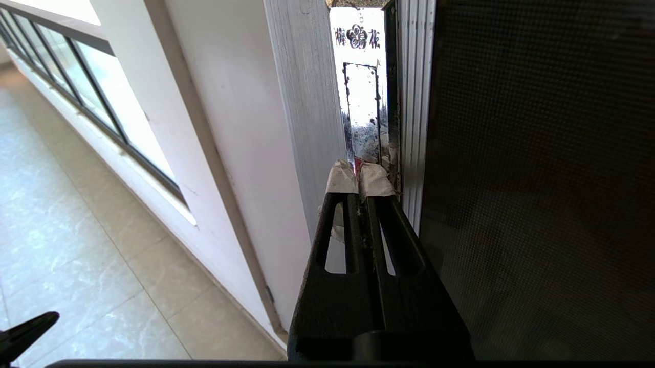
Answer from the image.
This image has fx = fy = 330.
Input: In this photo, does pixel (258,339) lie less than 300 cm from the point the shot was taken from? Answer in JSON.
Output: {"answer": true}
